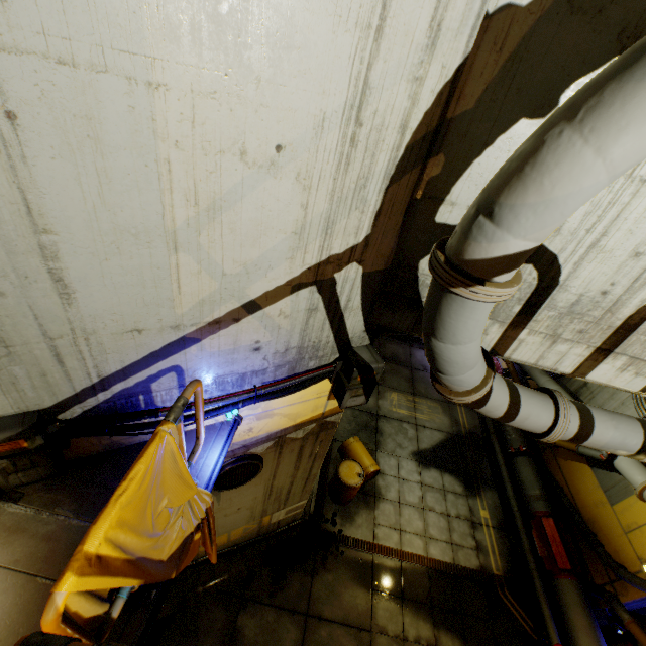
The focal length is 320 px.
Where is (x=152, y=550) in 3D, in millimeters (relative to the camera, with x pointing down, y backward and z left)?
(1800, -2555, 1345)

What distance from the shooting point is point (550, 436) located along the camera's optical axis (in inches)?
146

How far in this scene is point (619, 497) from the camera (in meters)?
8.62

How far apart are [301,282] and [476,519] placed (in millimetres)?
10390

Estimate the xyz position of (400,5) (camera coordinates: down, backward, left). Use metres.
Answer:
(-1.96, -2.00, -0.48)

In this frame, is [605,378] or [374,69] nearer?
[374,69]

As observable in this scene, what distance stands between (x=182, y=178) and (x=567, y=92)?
113 inches

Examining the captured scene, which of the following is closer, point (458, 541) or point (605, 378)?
point (605, 378)

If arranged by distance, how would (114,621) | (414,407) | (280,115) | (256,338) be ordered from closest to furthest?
1. (280,115)
2. (114,621)
3. (256,338)
4. (414,407)

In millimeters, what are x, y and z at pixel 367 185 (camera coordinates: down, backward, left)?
(-1158, -2715, -378)

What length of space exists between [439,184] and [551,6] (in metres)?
1.25

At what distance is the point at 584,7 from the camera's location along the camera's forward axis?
215 centimetres

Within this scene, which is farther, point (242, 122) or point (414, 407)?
point (414, 407)

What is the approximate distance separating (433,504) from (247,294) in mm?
9881

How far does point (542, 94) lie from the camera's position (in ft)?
8.03

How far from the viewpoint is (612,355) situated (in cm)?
370

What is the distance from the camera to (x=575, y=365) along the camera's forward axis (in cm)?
386

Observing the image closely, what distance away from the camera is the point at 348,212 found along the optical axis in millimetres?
2807

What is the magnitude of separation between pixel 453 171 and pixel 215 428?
144 inches

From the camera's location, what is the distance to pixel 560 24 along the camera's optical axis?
2.22m

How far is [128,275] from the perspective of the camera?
7.64 ft

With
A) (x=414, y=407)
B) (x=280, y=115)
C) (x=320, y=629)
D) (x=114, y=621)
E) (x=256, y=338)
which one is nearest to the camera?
(x=280, y=115)

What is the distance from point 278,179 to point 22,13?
1397 mm
